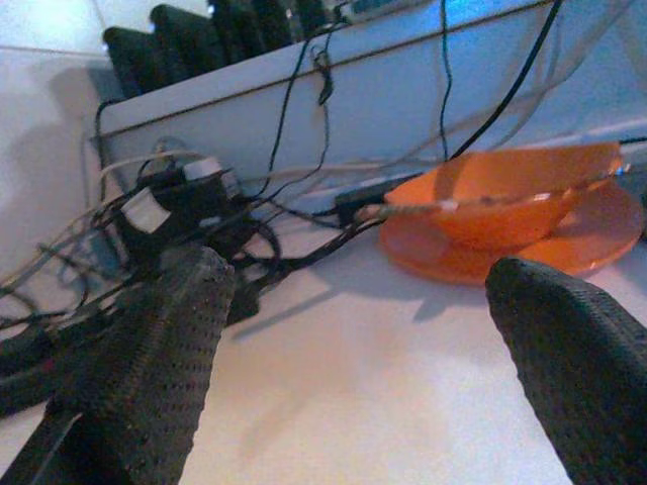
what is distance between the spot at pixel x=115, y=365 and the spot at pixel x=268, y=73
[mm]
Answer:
541 millimetres
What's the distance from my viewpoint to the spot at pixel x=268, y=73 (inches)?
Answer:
21.3 inches
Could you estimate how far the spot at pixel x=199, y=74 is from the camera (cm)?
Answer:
61.4 centimetres
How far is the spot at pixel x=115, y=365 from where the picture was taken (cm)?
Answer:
6.2 centimetres
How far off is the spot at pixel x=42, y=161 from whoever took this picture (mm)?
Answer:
538 millimetres
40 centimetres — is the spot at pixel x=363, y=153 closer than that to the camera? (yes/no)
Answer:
No
